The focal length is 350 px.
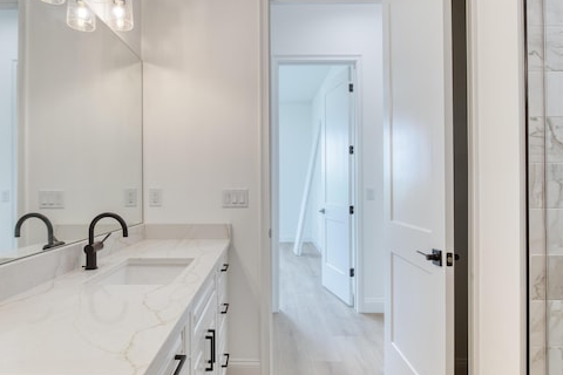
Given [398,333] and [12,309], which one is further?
[398,333]

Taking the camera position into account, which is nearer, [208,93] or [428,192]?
[428,192]

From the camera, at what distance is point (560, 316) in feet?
3.93

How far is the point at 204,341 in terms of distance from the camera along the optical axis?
139cm

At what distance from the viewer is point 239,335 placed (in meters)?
2.16

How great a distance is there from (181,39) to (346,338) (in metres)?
2.48

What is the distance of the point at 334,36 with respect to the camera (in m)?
3.26

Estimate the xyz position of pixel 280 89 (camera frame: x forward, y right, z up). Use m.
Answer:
(6.00, -0.02, 1.65)

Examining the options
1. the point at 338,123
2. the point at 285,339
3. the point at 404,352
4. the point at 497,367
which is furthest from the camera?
the point at 338,123

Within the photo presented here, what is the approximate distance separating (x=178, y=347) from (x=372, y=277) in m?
2.66

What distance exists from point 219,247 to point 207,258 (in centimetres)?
28

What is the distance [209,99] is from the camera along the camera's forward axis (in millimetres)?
2171

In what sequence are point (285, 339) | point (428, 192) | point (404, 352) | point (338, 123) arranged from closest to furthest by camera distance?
point (428, 192) → point (404, 352) → point (285, 339) → point (338, 123)

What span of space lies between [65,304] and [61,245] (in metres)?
0.43

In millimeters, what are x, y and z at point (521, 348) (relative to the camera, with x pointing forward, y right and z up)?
(1214, 783, -529)

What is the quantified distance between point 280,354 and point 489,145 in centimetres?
193

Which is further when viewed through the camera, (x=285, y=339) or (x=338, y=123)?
(x=338, y=123)

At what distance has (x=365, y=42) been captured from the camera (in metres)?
3.28

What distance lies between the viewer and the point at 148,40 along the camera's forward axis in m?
2.17

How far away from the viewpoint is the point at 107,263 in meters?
1.54

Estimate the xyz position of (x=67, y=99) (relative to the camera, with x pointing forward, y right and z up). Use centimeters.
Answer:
(145, -91, 38)

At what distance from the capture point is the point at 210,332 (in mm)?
1471

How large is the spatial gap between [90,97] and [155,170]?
2.05 ft
